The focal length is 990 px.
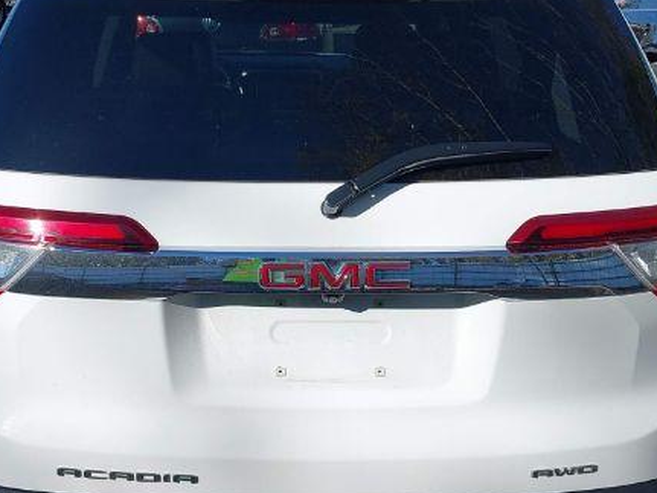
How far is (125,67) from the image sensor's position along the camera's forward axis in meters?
2.32

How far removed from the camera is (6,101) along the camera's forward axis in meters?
2.26

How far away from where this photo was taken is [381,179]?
2112mm

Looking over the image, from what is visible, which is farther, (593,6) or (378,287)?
(593,6)

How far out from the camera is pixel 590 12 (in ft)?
8.26

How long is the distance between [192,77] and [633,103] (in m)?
1.06

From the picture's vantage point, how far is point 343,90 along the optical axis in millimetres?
2306

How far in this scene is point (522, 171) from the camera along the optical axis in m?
2.21

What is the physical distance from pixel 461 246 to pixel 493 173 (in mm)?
193

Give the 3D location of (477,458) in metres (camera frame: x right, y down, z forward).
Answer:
(0.32, 0.46, 2.19)

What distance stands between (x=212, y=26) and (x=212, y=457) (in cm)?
106

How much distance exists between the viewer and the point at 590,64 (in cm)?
244

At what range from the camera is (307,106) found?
2280mm

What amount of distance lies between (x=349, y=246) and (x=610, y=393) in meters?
0.69

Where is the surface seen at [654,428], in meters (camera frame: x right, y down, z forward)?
(0.73, 0.41, 2.29)

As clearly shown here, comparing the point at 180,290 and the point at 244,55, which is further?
the point at 244,55

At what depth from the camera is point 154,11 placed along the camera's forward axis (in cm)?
231

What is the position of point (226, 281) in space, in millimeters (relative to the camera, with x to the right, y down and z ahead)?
(-215, 73, 2077)

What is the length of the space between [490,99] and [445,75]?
0.12m

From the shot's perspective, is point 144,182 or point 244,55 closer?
point 144,182

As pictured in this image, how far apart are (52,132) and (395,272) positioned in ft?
2.73
